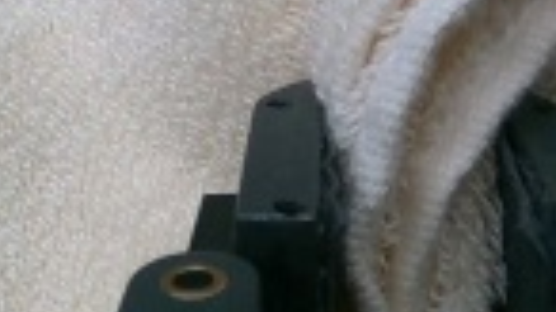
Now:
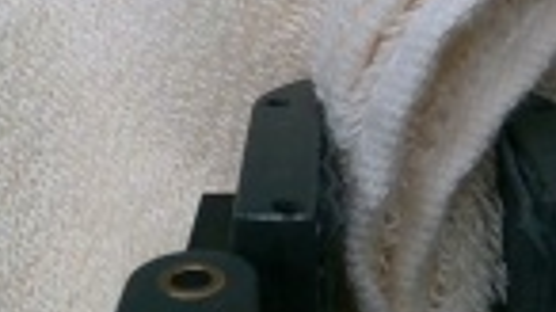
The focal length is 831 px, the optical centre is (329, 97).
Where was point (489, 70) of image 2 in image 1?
moved
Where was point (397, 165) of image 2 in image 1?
moved
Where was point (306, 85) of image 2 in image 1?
moved
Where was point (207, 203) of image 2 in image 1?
on the gripper
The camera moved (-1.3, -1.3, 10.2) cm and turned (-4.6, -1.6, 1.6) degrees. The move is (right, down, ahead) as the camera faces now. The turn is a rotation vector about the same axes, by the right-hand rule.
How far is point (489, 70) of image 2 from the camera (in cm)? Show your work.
Same point in image 1: it moved, so can't triangulate
Depth ≈ 8.8 cm
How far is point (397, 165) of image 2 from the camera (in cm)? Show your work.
Same point in image 1: it moved, so can't triangulate
Depth ≈ 8.8 cm
